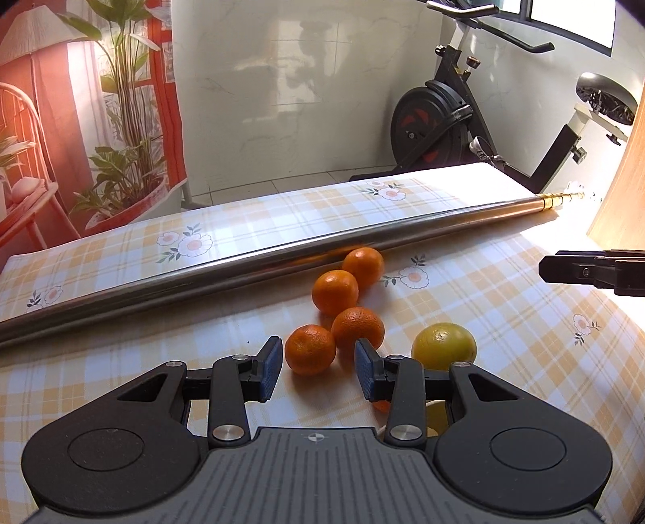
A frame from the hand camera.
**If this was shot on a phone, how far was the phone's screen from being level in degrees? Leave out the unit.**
48

